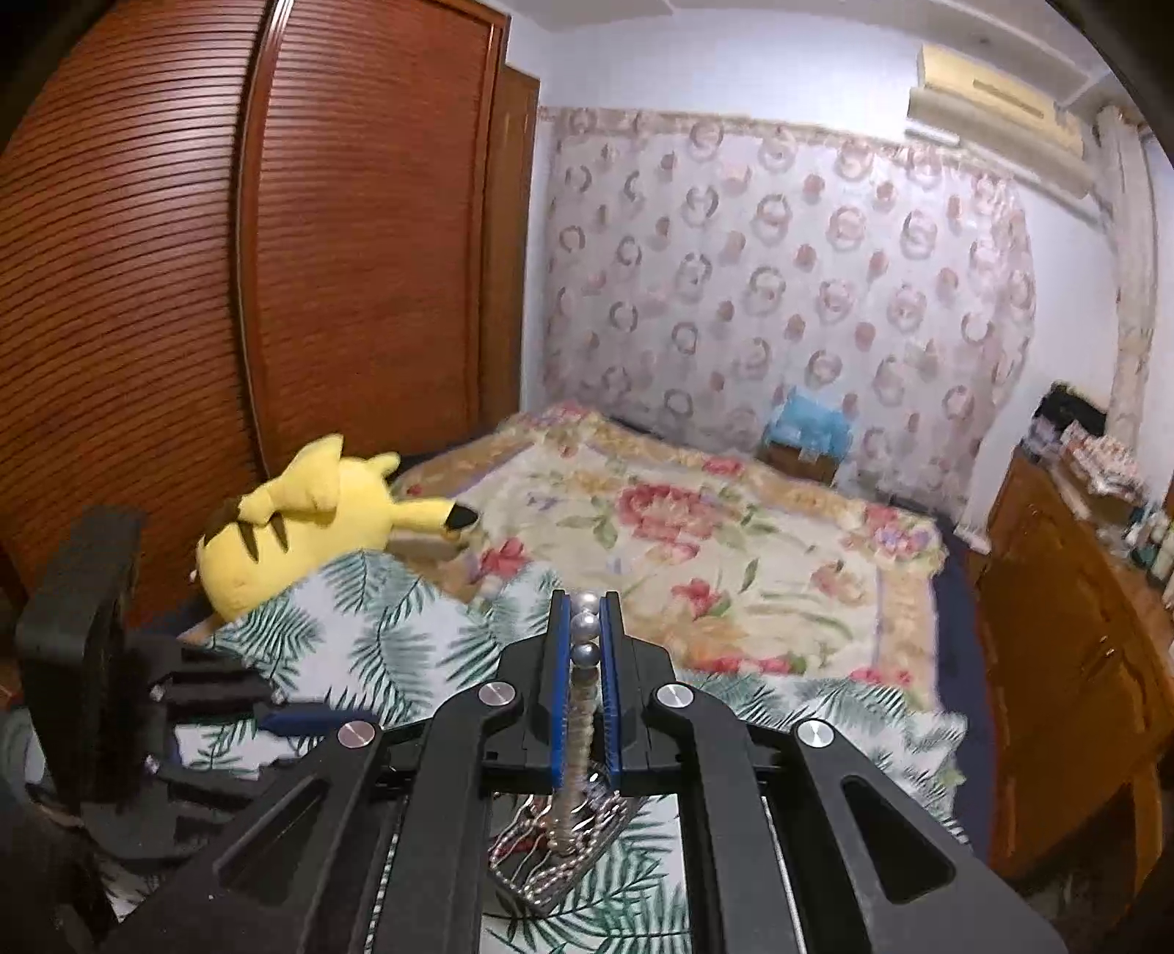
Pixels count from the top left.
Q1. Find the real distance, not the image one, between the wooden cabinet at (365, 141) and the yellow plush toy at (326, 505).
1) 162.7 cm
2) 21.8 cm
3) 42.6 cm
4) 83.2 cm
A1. 4)

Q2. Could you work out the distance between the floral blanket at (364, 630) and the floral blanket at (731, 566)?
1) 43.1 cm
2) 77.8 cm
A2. 2)

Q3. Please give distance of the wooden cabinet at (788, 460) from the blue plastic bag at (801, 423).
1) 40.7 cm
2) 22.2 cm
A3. 2)

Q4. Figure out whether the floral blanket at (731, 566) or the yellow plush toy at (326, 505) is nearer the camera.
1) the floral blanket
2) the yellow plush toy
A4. 2)

